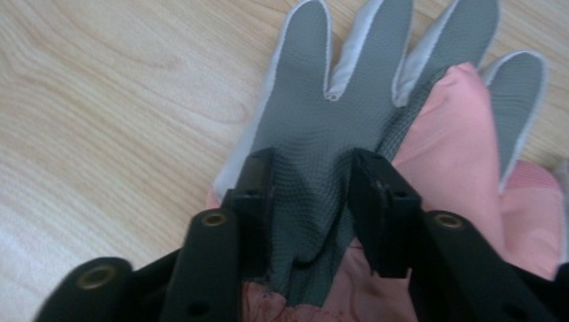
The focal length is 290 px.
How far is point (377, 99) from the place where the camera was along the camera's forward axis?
111 millimetres

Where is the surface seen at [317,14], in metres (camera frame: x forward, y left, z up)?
(0.119, -0.014, 0.060)

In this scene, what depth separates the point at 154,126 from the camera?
0.413ft

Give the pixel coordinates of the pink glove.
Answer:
[463, 161]

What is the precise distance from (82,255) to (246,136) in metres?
0.076

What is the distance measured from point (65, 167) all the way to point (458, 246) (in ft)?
0.451

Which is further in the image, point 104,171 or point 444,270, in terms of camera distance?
point 104,171

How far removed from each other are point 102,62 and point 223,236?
0.114m

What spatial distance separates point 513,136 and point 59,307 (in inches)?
5.70

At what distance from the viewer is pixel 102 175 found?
0.117 m

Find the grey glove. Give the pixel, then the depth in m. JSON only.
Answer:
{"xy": [336, 114], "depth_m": 0.106}

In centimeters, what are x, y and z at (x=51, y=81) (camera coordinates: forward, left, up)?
(12.6, 10.1, 3.5)

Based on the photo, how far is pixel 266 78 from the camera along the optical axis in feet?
0.436

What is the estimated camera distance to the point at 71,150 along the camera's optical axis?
119 millimetres

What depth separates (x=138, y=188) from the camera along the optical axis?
118mm

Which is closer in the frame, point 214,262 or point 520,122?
point 214,262

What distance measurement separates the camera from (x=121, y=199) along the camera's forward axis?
0.379 ft

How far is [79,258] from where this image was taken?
0.108 meters

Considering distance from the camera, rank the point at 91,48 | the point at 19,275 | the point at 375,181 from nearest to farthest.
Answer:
the point at 375,181 < the point at 19,275 < the point at 91,48
